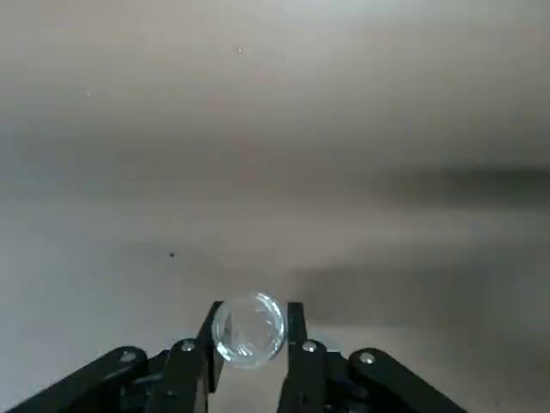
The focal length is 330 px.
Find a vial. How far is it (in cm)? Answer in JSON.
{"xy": [249, 323], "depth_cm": 13.6}
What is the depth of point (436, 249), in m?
0.236
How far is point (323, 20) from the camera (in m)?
0.291
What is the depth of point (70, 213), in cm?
22.0
